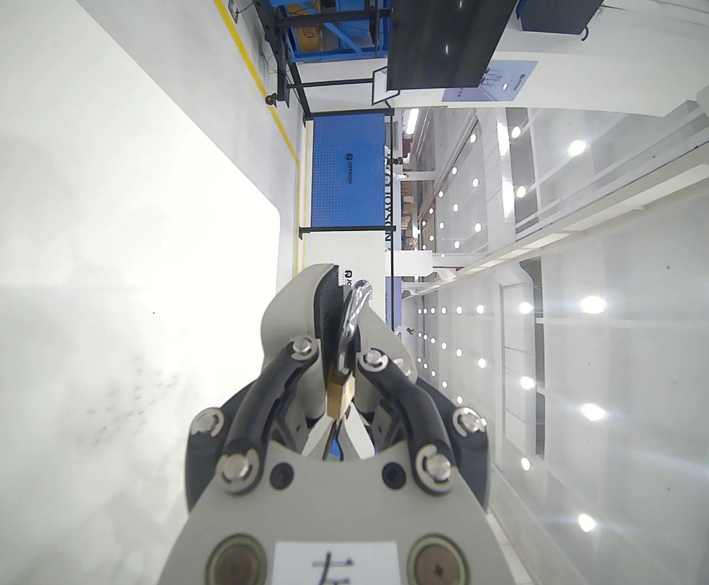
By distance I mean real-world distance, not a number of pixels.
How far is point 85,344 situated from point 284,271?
2.713m

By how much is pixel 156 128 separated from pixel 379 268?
3.070 metres

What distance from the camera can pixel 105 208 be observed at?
8.62 inches

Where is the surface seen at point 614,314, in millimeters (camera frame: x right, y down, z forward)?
(3736, 294, 3441)

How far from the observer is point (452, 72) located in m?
2.076

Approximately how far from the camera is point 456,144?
6.058 meters

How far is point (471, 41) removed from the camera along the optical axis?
1791mm

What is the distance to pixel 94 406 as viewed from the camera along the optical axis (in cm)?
21.3

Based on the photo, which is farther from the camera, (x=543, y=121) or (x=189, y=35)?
(x=543, y=121)

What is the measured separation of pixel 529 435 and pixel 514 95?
5.842m

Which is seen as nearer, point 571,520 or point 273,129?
point 273,129

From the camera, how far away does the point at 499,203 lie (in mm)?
5193

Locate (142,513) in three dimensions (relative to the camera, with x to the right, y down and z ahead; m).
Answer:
(-0.220, 0.240, 0.265)

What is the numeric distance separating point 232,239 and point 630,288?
4.832 m

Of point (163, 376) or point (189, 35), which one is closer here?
point (163, 376)

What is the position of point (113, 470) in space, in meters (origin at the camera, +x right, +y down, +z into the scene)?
(-0.217, 0.167, 0.230)

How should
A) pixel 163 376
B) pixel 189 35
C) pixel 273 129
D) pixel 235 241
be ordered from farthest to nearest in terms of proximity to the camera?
pixel 273 129 > pixel 189 35 > pixel 235 241 > pixel 163 376

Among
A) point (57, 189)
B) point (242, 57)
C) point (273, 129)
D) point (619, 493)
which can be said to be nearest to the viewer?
point (57, 189)

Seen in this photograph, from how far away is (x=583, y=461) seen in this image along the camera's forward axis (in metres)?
3.842

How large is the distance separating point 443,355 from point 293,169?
648.4 centimetres

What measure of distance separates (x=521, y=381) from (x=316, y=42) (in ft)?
21.040

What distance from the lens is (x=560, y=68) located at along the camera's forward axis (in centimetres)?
243.4

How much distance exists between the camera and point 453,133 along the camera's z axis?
19.650 ft
